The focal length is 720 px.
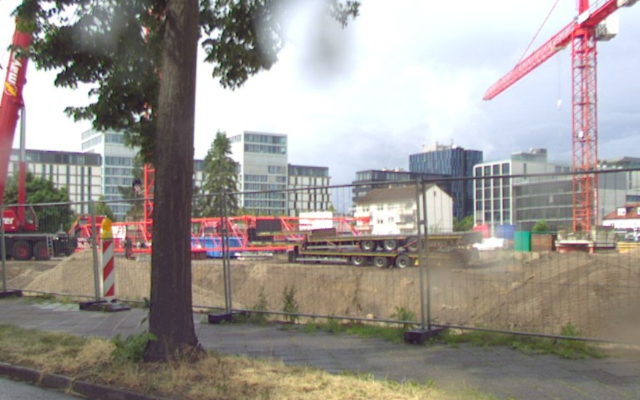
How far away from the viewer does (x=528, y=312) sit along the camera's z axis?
30.5m

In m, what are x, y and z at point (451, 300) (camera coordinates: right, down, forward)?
(6.05, 4.58, 34.22)

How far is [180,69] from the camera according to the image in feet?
23.5

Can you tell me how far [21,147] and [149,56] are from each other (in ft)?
148

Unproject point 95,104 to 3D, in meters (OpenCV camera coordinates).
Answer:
(-3.08, -1.27, 9.71)

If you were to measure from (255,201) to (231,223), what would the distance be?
1.86ft

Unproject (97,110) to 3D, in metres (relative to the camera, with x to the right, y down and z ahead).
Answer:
(-2.94, -1.15, 9.36)

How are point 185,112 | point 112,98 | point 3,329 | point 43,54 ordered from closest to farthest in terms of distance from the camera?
point 185,112
point 43,54
point 112,98
point 3,329

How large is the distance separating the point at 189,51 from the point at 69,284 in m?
28.8

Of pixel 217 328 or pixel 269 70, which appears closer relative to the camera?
pixel 269 70

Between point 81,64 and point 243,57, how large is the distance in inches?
79.9

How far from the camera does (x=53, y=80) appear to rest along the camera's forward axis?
27.7 ft

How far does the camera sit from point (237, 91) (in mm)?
9189

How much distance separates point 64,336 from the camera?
943 centimetres

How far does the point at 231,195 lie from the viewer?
1105cm

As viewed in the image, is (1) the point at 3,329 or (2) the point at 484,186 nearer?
(2) the point at 484,186

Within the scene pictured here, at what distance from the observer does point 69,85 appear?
886 cm

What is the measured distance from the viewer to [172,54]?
284 inches

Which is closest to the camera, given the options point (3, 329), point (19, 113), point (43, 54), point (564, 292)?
point (43, 54)

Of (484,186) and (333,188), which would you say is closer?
(484,186)

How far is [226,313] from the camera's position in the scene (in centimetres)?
1172

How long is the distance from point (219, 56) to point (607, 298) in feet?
79.2

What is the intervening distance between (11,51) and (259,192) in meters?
3.98
